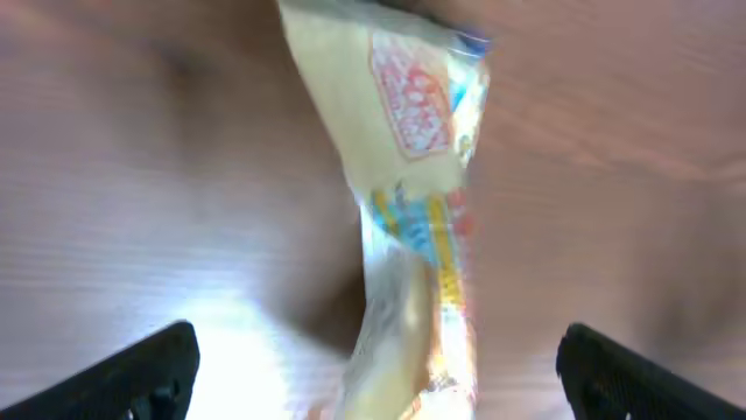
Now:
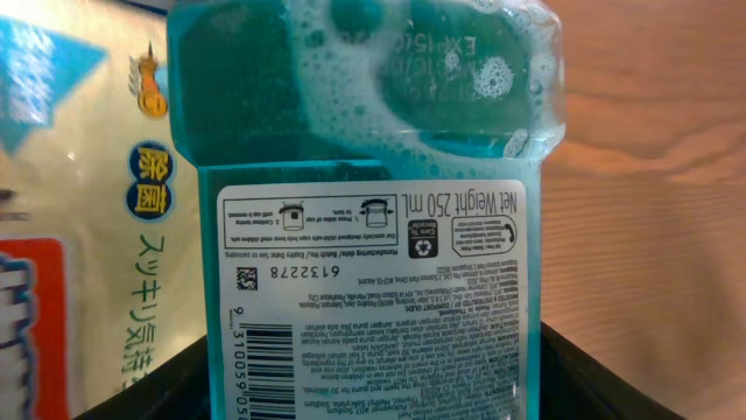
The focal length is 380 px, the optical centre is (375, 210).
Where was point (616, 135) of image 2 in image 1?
[689, 145]
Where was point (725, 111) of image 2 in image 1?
out of view
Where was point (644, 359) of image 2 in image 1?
[672, 309]
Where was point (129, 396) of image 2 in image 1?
on the gripper
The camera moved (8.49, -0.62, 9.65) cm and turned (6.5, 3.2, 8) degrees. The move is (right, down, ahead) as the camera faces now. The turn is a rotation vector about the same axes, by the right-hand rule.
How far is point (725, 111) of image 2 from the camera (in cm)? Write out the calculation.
Match in image 1: out of view, so can't triangulate
Estimated depth ≈ 28.4 cm
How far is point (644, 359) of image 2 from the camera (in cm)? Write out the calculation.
Match in image 1: (672, 309)
Lens distortion: small
Corrected for the turn = (672, 309) rotated by (-6.5, -3.2, -8) degrees = (661, 310)
Disparity in y = 310 − 359 = -49 px
Pixels from centre = 310 − 210 = 100 px
Depth = (focal length × move down − pixels from centre × move ahead) / disparity = (380 × (-0.62) − 100 × 9.65) / (-49) = (-235.6 − 965) / (-49) = -1200.6 / (-49) = 24.5 cm
